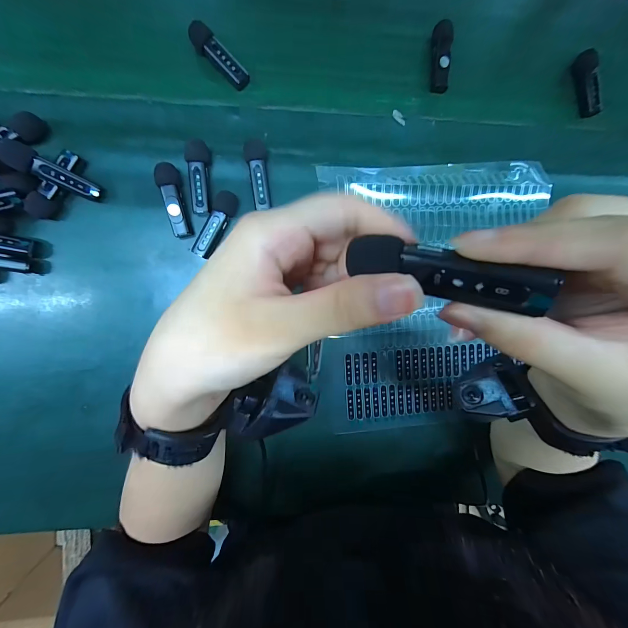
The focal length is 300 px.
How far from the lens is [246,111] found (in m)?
0.283

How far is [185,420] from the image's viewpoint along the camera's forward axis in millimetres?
133

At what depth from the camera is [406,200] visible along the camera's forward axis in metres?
0.288

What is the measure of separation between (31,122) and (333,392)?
36.6 cm

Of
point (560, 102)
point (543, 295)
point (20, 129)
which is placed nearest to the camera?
point (543, 295)

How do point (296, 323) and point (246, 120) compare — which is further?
point (246, 120)

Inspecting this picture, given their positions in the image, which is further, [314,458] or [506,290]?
[314,458]

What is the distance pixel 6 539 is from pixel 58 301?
26.68 inches

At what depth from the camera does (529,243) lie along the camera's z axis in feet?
0.266

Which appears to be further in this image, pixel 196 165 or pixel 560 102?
pixel 560 102

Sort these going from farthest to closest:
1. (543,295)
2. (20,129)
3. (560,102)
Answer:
1. (560,102)
2. (20,129)
3. (543,295)

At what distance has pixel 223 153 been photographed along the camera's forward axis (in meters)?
0.283

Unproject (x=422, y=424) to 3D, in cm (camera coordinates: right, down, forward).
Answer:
(11.4, 11.6, 31.1)

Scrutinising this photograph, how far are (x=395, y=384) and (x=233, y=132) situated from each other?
0.969 ft

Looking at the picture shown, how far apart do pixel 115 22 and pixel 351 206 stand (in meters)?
0.620

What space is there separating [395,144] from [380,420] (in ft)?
0.924

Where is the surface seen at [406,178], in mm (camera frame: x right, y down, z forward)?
(90, -132, 289)

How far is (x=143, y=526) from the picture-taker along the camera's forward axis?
0.676 ft

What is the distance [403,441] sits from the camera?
31.0 cm

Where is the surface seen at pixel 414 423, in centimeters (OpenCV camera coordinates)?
(10.6, 11.6, 31.2)

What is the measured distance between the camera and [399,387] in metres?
0.312

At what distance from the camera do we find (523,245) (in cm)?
8.2
